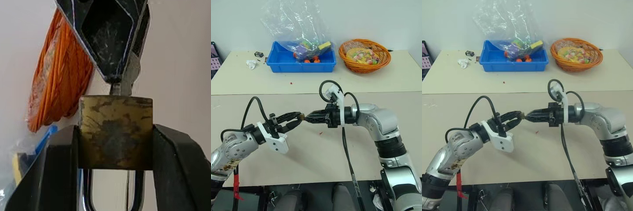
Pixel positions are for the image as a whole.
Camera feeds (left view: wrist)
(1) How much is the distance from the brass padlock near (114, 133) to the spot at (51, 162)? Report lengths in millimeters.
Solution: roughly 29 mm
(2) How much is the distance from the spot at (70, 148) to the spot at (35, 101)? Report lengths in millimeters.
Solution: roughly 569 mm
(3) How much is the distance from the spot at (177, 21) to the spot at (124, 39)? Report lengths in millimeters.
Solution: roughly 236 mm
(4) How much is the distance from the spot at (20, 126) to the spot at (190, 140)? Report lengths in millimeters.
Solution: roughly 631 mm
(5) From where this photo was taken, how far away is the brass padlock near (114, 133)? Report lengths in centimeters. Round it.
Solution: It's about 10 cm away.
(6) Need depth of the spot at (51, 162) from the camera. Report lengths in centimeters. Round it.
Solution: The spot at (51, 162) sits about 7 cm away.
